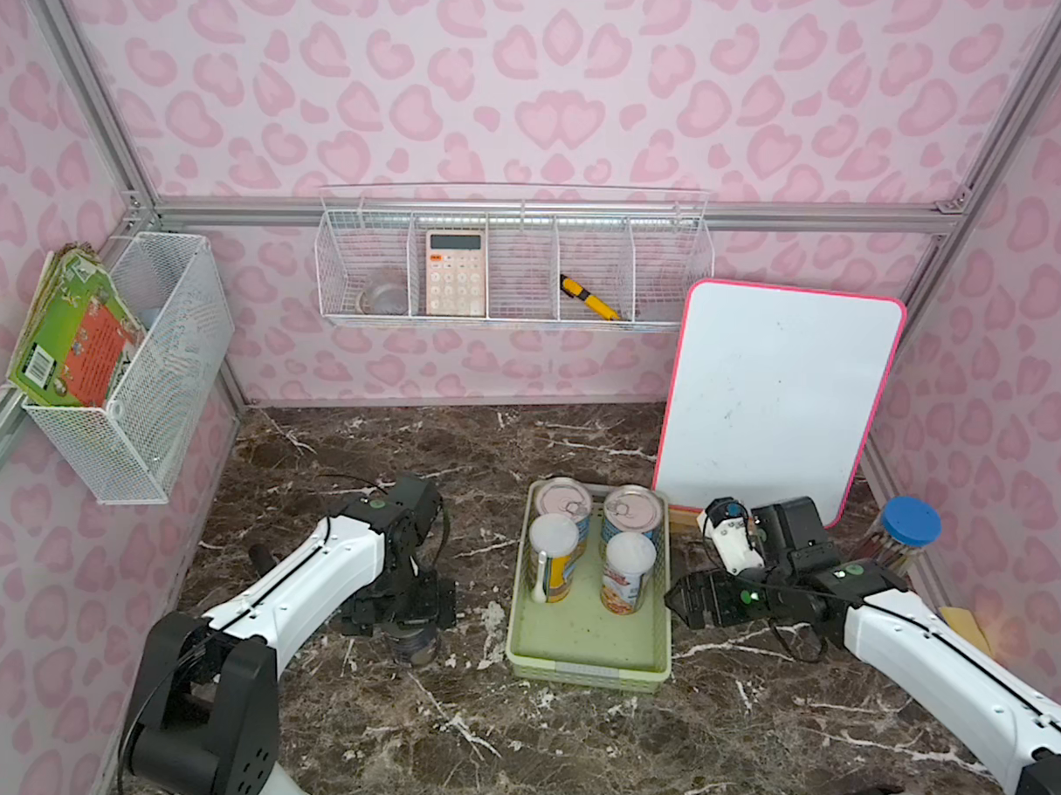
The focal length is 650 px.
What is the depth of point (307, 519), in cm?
107.0
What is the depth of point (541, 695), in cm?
88.0
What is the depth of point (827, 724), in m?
0.855
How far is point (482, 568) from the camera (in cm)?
100.7
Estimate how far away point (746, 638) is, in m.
0.932
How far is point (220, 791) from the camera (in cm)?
44.6
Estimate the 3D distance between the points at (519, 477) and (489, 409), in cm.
17.6
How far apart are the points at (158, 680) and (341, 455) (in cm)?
72.1
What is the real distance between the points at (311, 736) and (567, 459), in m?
0.586
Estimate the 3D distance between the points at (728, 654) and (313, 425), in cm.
80.8
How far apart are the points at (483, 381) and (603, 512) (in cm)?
42.7
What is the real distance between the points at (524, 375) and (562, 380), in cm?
7.3
